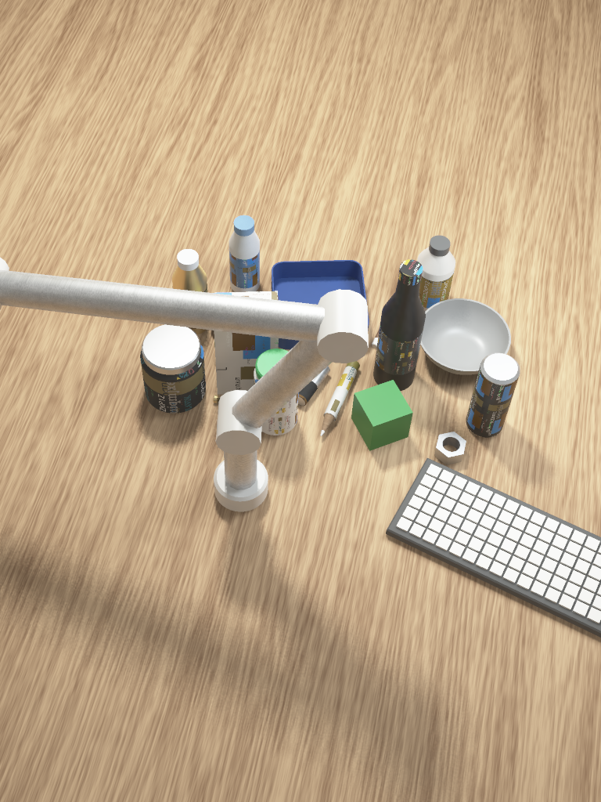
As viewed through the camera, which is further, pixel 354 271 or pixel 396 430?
pixel 354 271

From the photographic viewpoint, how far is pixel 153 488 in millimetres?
1503

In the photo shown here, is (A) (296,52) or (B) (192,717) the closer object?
(B) (192,717)

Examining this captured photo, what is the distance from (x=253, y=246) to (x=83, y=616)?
588 mm

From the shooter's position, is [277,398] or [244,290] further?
[244,290]

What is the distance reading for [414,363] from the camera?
5.161 ft

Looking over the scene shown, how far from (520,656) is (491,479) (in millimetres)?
257

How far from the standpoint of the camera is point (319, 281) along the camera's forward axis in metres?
1.72

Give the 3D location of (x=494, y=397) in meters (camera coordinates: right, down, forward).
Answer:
(0.260, -0.005, 1.484)

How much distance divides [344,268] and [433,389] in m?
0.25

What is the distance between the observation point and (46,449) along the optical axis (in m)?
1.53

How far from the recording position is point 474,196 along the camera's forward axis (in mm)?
1848

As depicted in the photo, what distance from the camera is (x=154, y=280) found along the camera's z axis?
1.72 m

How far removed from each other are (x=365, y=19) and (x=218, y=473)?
1071 millimetres

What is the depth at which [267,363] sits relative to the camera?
1.47 meters

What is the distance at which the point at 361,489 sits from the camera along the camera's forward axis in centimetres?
151.1

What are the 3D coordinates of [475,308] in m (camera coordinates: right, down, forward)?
(0.262, -0.138, 1.660)
